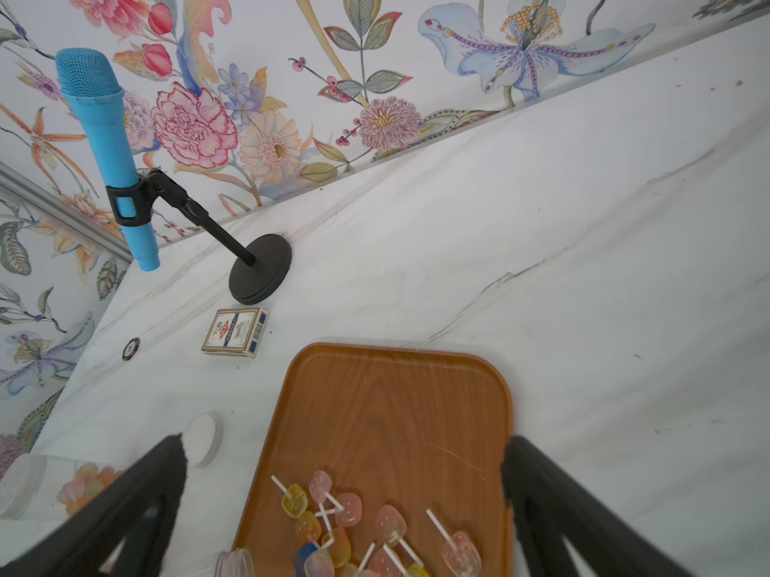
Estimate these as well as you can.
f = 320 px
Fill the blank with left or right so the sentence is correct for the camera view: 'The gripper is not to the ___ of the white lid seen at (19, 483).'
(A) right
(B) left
B
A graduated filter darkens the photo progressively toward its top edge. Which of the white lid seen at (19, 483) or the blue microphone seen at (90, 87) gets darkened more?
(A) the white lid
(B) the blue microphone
B
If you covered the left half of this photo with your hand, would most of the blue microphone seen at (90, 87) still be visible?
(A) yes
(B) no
B
